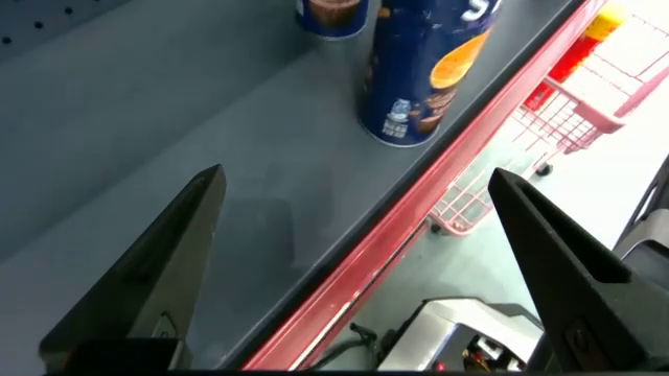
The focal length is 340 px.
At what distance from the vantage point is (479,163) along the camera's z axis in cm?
134.1

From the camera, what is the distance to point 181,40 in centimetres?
29.3

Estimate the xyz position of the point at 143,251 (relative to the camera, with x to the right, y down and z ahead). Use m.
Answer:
(-0.047, 0.014, 0.084)

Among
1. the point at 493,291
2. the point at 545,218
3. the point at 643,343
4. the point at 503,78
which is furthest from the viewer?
the point at 493,291

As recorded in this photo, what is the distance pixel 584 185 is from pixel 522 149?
0.960 ft

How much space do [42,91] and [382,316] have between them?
1063 millimetres

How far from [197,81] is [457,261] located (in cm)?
117.2

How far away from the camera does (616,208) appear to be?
52.94 inches

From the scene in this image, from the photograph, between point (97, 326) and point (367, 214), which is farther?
point (367, 214)

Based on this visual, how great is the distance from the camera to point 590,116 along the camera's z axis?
602 millimetres

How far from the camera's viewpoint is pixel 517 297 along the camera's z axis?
1.227m

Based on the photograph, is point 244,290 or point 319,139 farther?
point 319,139

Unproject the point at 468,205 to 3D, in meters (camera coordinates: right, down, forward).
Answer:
(0.507, 0.043, 1.268)

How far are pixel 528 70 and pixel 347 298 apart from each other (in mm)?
271

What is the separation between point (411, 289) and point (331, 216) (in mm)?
1035

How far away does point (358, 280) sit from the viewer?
0.240m

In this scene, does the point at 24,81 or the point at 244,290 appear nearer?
the point at 244,290

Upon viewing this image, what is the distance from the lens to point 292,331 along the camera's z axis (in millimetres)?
207

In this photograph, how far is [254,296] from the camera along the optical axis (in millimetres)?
207

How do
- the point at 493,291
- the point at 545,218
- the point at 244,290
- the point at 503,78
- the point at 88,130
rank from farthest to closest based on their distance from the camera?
1. the point at 493,291
2. the point at 503,78
3. the point at 88,130
4. the point at 244,290
5. the point at 545,218

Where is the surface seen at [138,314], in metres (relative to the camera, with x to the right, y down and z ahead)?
(-0.040, 0.025, 0.069)

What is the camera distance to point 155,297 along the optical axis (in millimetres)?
75

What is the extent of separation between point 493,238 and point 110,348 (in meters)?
1.402
